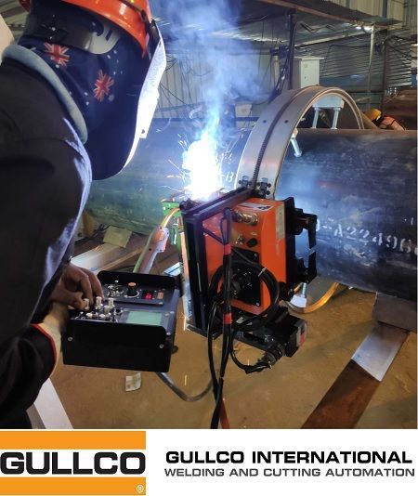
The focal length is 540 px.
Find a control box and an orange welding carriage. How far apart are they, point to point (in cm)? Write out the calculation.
Control box: at (125, 324), depth ≈ 137.7 cm
Orange welding carriage: at (254, 246), depth ≈ 130.2 cm
Offset in the image plane ≈ 37.4 cm
Depth offset = 137.7 - 130.2 = 7.5 cm
Total distance = √(offset in the image plane² + depth offset²) = √(37.4² + 7.5²) = 38.1 cm
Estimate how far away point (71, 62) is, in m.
1.20
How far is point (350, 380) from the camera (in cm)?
128.9
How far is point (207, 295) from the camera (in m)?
1.33
